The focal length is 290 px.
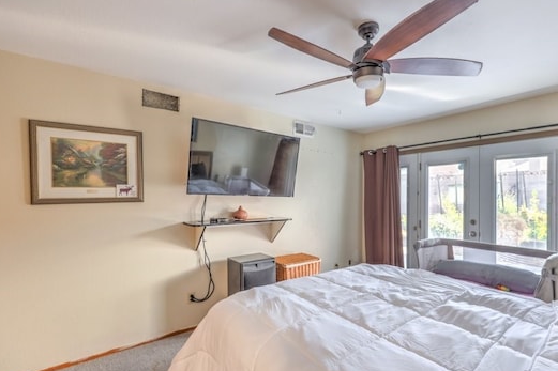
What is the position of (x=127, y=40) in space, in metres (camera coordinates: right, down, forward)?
(-0.98, -0.95, 2.02)

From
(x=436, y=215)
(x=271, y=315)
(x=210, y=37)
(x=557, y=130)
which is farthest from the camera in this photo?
(x=436, y=215)

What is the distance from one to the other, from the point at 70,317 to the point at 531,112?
4531 mm

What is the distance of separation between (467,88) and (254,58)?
1.96 meters

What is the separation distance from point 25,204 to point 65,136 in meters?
0.58

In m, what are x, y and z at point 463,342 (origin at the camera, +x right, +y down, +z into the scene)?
(0.78, 0.66, 1.11)

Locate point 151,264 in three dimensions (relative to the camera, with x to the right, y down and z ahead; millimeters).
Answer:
(-1167, 743, 2718)

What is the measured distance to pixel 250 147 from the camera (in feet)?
9.85

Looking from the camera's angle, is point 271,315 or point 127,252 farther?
point 127,252

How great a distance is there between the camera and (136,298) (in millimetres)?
2630

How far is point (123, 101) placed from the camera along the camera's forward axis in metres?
2.64

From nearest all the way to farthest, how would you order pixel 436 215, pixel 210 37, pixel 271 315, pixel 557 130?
1. pixel 271 315
2. pixel 210 37
3. pixel 557 130
4. pixel 436 215

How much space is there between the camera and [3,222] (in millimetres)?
2186

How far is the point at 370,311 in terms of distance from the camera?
1.46m

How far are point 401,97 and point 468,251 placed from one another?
1874mm

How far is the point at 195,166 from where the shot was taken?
8.89ft

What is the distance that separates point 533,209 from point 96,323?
412cm

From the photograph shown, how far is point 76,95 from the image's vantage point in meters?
2.45

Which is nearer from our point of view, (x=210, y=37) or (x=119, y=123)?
(x=210, y=37)

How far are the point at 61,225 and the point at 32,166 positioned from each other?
1.56 ft

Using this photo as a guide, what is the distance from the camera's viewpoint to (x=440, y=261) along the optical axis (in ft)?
10.3

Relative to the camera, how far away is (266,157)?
10.3ft
